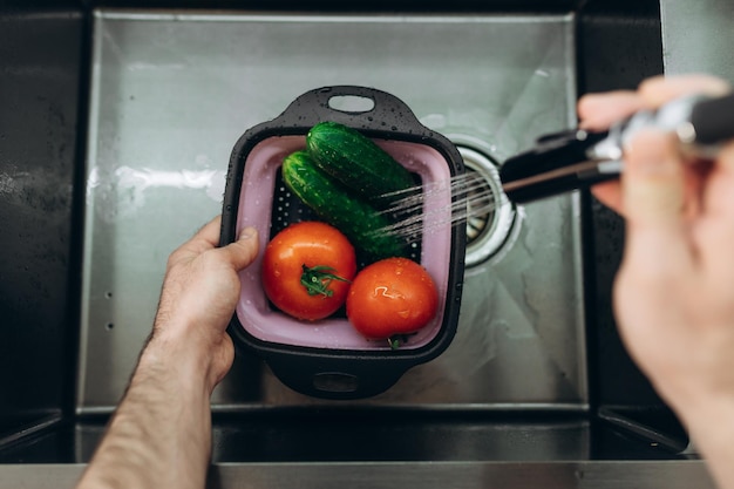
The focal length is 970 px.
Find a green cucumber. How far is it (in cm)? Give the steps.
Pixel: (340, 208)
Edge pixels: (284, 160), (406, 256)
Span in the image = √((406 - 284)² + (256 - 160)²) = 155 px
Real span ≈ 12.6 cm
Depth = focal length · real span / span in the image = 970 · 12.6 / 155 = 78.9 cm
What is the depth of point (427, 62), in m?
0.921
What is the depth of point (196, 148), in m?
0.907
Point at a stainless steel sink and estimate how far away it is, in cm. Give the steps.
Pixel: (256, 80)
Edge pixels: (90, 136), (576, 228)
Span in the image = √((576 - 90)² + (228 - 136)²) = 495 px
Real span ≈ 46.4 cm
Depth = focal length · real span / span in the image = 970 · 46.4 / 495 = 90.9 cm
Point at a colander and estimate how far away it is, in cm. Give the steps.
Pixel: (277, 208)
Edge pixels: (335, 398), (342, 86)
Span in the image = √((342 - 335)² + (398 - 86)²) = 312 px
Real span ≈ 24.7 cm
Depth = focal length · real span / span in the image = 970 · 24.7 / 312 = 76.8 cm
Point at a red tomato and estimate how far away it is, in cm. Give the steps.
Pixel: (308, 270)
Edge pixels: (294, 317), (321, 223)
Span in the image = √((321 - 294)² + (317 - 223)²) = 98 px
Real span ≈ 7.7 cm
Depth = focal length · real span / span in the image = 970 · 7.7 / 98 = 76.2 cm
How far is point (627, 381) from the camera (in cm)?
83.4
